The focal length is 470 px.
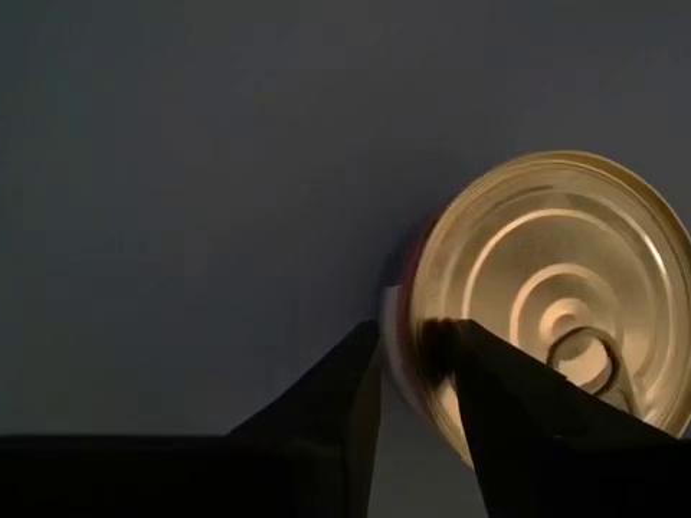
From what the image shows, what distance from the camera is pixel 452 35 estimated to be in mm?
154

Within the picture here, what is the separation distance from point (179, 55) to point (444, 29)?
8.4 centimetres

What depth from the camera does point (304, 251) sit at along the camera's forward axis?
0.140 m

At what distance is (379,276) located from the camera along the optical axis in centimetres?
14.3

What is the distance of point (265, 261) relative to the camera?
5.41 inches

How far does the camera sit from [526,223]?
0.376ft

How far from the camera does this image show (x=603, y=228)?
117 mm

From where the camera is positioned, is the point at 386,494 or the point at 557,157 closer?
the point at 557,157

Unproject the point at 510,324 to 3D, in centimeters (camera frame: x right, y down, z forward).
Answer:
(4.1, 1.6, 11.3)

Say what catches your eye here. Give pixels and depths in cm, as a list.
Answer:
- gold-topped tin [563,294]: 11.5 cm

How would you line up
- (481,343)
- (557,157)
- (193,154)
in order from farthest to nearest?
(193,154) → (557,157) → (481,343)

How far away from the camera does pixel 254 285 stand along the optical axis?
0.136 meters

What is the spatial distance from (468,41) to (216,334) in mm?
124

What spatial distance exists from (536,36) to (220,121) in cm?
11.2

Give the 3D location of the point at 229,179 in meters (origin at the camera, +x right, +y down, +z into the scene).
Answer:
(-0.033, -0.023, 0.137)

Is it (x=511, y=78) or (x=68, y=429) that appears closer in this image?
(x=68, y=429)

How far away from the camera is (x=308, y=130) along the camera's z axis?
0.469 ft

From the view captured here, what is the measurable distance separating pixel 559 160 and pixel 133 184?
0.374 ft
